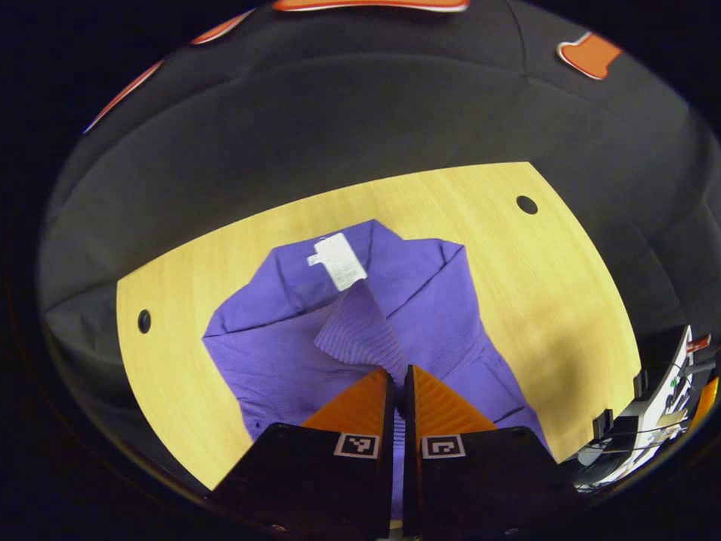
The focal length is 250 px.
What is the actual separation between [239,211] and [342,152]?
226mm

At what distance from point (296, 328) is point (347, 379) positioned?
0.11 metres

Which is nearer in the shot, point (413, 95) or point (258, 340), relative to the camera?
point (413, 95)

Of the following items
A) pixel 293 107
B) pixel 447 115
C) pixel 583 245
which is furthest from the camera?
pixel 583 245

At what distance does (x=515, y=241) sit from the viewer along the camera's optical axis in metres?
0.37

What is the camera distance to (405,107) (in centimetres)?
25.2

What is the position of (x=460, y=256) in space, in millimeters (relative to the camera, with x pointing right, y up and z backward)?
(158, 26, -355)

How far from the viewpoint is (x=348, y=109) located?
238mm

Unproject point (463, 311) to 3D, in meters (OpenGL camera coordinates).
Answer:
(0.150, -0.068, -0.323)

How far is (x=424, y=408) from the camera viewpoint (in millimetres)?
87

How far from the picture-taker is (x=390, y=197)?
1.411 feet

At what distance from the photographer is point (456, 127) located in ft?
1.01

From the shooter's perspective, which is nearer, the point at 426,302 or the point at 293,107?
the point at 293,107

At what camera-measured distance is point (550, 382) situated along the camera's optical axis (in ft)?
0.85

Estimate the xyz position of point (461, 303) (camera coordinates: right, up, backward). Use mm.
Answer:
(148, -56, -329)

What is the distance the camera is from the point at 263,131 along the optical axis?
0.24 meters

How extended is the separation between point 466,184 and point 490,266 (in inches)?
8.37

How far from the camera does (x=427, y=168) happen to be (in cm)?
43.9

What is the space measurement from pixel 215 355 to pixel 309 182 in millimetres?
376

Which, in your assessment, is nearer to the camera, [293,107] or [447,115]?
[293,107]

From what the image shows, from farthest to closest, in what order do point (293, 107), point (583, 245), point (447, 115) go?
point (583, 245)
point (447, 115)
point (293, 107)

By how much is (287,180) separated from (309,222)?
0.317ft

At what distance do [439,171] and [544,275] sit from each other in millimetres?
319
